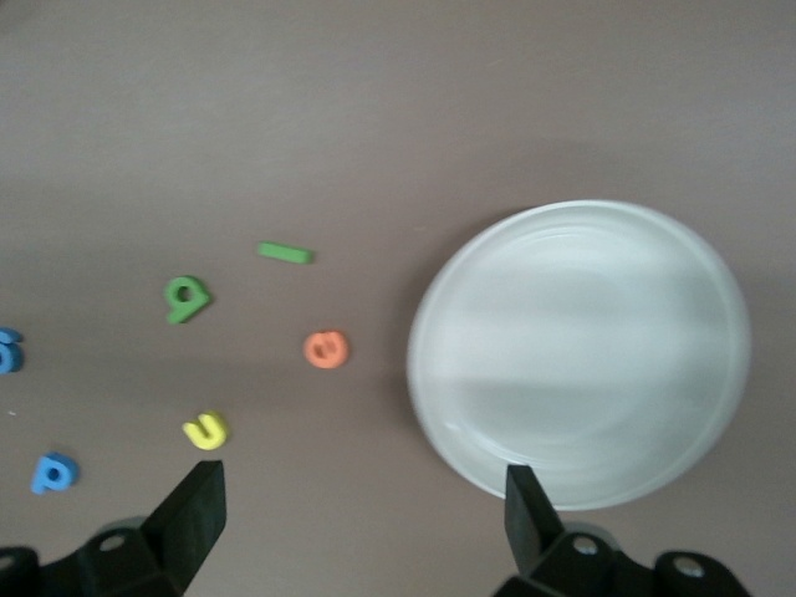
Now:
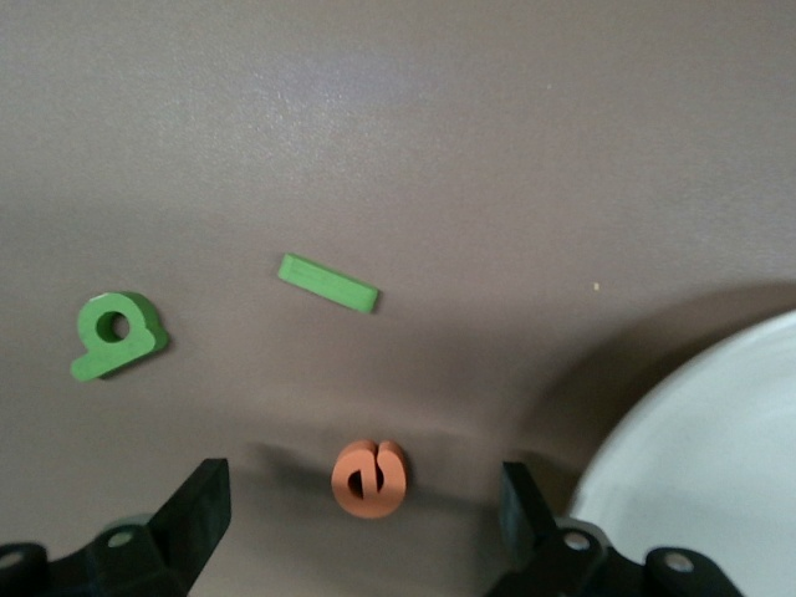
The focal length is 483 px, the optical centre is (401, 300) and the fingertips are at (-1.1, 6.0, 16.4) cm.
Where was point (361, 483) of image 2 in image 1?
[320, 350]
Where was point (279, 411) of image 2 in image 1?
[272, 323]
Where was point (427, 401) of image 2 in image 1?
[345, 303]
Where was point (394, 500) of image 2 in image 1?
[340, 356]
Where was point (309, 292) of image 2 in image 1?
[275, 259]
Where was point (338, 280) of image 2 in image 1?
[288, 250]
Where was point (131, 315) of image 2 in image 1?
[191, 286]
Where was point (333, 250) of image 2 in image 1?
[283, 235]
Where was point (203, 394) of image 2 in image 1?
[234, 322]
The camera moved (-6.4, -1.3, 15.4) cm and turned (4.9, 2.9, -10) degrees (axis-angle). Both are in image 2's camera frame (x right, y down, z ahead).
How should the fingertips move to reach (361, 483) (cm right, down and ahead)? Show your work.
In image 1: (320, 350)
Lens distortion: small
With the camera's turn undone = (320, 350) rotated by (-4.9, -2.9, 10) degrees = (282, 375)
Shift in y = 375 − 483 = -108 px
Pixels from centre = 375 − 300 = 75 px
Depth = (focal length × move down − pixels from centre × move ahead) ÷ shift = (483 × (-1.3) − 75 × 15.4) ÷ (-108) = (-627.9 − 1155) ÷ (-108) = -1782.9 ÷ (-108) = 16.5 cm
Right of the camera = (x − centre x) × depth ÷ focal length = (361 − 401) × 16.5 ÷ 483 = -1.4 cm
Down from the camera = (y − centre y) × depth ÷ focal length = (483 − 300) × 16.5 ÷ 483 = 6.3 cm
From the fingertips = (right, down, depth) − fingertips = (-1.4, 6.3, 16.5) − (-1.1, 6.0, 16.4) = (-0.3, 0.3, 0.1) cm
Is that point where the fingertips would close? yes
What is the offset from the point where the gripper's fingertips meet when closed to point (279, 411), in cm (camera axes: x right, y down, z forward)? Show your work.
In image 1: (272, 323)
Lens distortion: small
With the camera's turn undone = (272, 323) rotated by (-4.9, -2.9, 10) degrees = (239, 340)
Shift in y = 340 − 411 = -71 px
Pixels from centre = 340 − 300 = 40 px
Depth = (focal length × move down − pixels from centre × move ahead) ÷ shift = (483 × (-1.3) − 40 × 15.4) ÷ (-71) = (-627.9 − 616) ÷ (-71) = -1243.9 ÷ (-71) = 17.5 cm
Right of the camera = (x − centre x) × depth ÷ focal length = (279 − 401) × 17.5 ÷ 483 = -4.4 cm
Down from the camera = (y − centre y) × depth ÷ focal length = (411 − 300) × 17.5 ÷ 483 = 4.0 cm
From the fingertips = (right, down, depth) − fingertips = (-4.4, 4.0, 17.5) − (-1.1, 6.0, 16.4) = (-3.3, -2.0, 1.1) cm
Is that point where the fingertips would close? no
